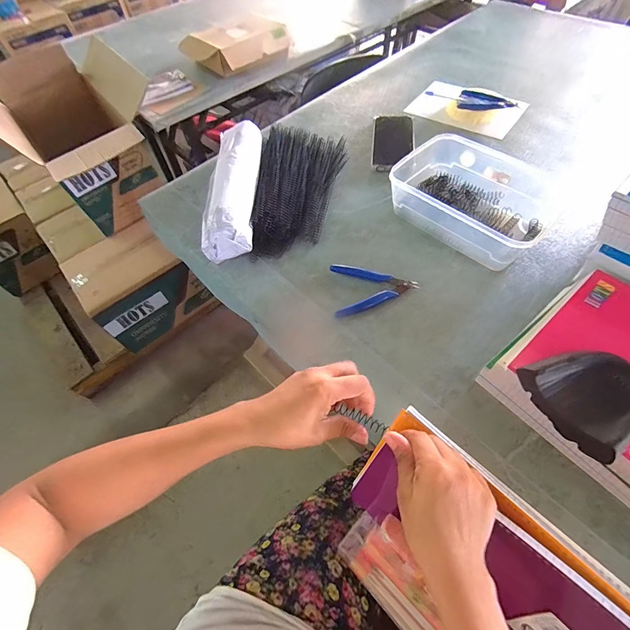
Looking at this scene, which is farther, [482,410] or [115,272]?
[115,272]

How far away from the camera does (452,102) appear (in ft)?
2.357

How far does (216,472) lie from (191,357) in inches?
21.81

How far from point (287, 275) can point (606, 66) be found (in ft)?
3.230

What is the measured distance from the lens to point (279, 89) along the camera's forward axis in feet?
4.438

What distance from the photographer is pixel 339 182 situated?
2.046 ft

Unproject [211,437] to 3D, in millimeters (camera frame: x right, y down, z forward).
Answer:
(-90, 106, 295)

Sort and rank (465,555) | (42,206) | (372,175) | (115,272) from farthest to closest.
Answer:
(42,206)
(115,272)
(372,175)
(465,555)

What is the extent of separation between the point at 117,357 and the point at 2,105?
0.955m

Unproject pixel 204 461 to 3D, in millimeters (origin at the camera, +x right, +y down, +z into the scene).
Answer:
(-100, 131, 306)

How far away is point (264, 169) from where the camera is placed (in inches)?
23.46

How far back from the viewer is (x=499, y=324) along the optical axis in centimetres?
45.0

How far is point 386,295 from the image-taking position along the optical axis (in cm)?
47.6

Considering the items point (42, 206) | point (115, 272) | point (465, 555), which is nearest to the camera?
point (465, 555)

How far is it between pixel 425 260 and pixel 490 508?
0.342m

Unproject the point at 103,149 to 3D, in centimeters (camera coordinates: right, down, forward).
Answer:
(-60.9, -47.7, 98.1)

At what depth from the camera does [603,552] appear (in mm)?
311

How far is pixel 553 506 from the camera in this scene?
332 millimetres

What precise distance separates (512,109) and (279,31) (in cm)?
91.6

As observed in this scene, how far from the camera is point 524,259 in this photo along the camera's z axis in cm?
50.2

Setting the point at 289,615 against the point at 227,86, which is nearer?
the point at 289,615

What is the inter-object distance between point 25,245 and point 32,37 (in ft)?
4.747
